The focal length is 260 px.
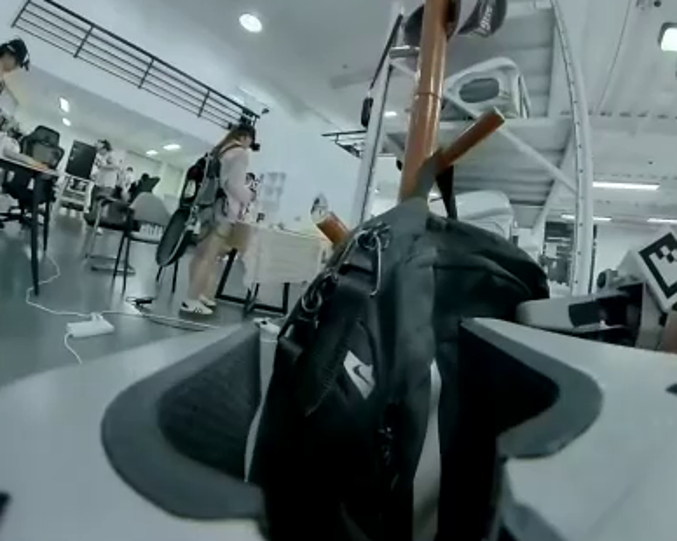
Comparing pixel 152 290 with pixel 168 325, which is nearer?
pixel 168 325

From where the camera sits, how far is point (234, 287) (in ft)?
7.822

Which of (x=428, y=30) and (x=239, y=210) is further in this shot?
(x=239, y=210)

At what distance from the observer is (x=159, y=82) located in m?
3.711

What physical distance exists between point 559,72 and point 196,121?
19.566ft

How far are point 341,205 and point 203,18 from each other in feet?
15.881

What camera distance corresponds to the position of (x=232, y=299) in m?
2.305

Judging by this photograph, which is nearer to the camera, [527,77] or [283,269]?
[527,77]

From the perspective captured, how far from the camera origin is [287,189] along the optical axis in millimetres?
4874

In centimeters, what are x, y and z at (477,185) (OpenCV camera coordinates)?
(65.4, -37.3, 108.7)

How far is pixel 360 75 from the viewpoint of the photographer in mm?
4403

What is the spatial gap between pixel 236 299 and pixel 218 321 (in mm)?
449

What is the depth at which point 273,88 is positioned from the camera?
498.6 cm

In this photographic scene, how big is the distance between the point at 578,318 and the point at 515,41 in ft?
3.216

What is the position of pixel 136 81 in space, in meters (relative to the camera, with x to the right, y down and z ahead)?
(-3.878, -3.184, 3.392)

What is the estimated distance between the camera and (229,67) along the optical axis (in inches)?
174.48

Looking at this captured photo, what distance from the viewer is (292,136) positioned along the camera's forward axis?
4.991 metres

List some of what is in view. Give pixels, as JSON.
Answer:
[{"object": "backpack", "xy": [358, 454]}]
